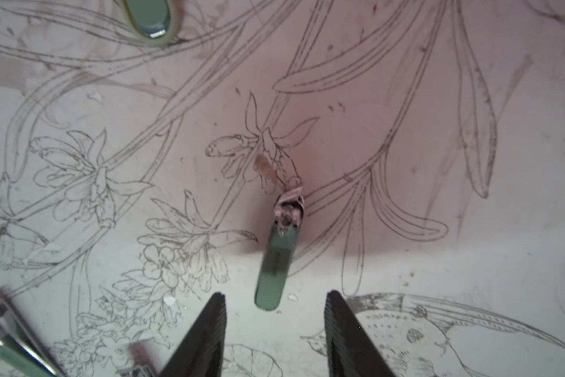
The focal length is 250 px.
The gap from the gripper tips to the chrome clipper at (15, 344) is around 13.7 cm.
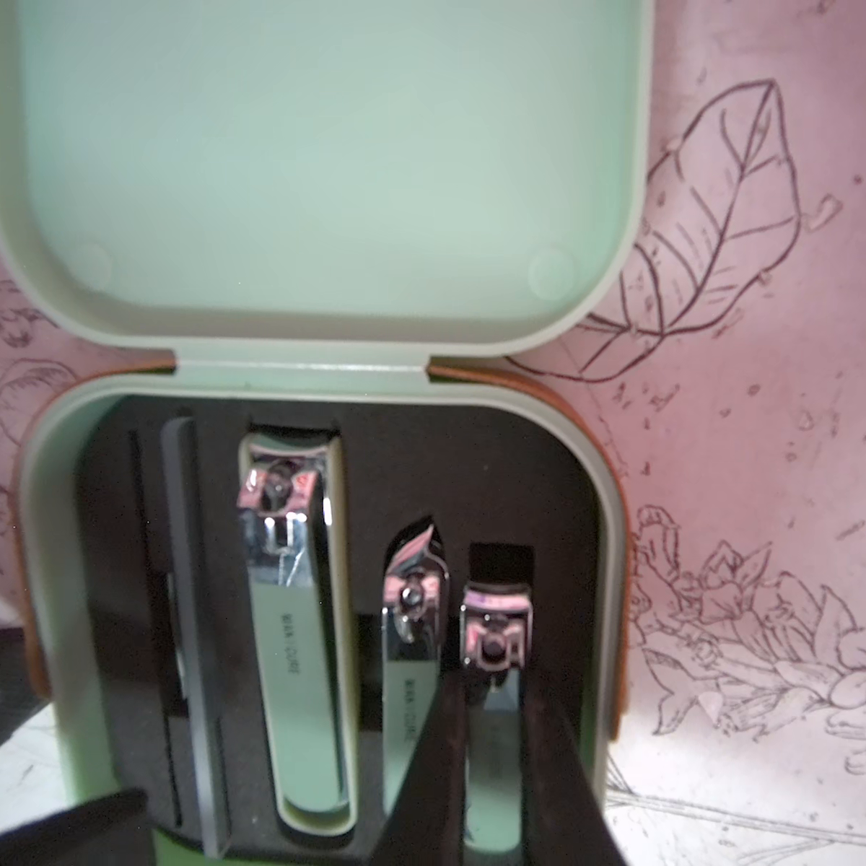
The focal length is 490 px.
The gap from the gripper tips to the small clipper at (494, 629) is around 1.7 cm.
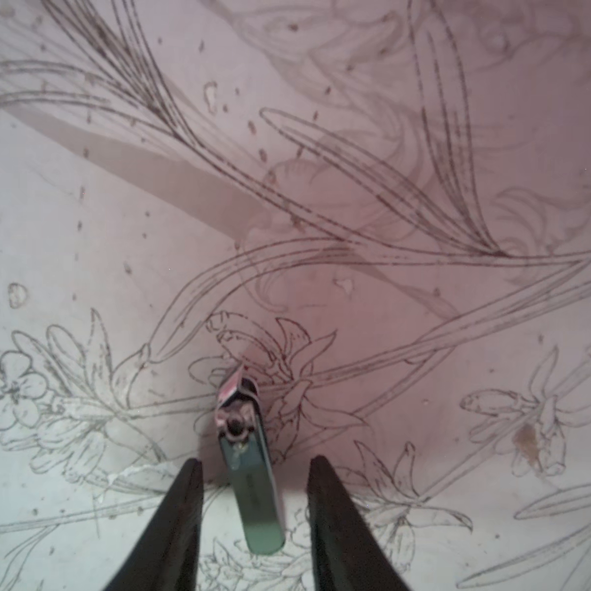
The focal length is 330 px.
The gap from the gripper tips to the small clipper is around 0.6 cm.
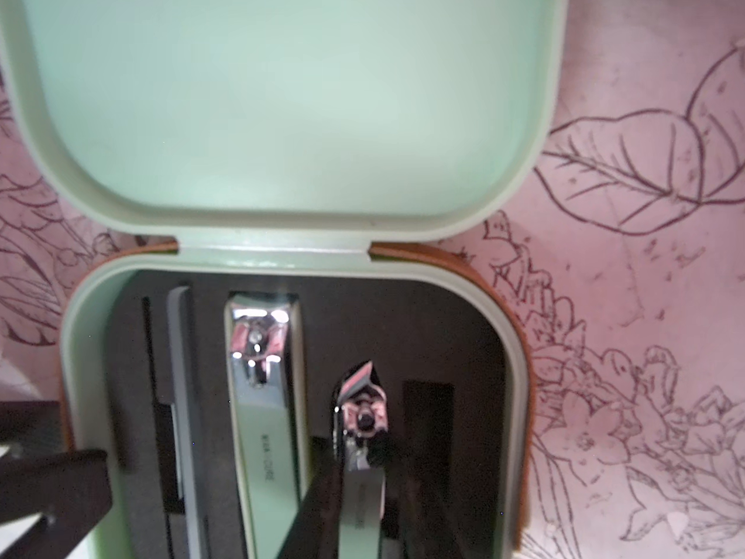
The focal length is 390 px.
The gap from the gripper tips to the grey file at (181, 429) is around 5.0 cm.
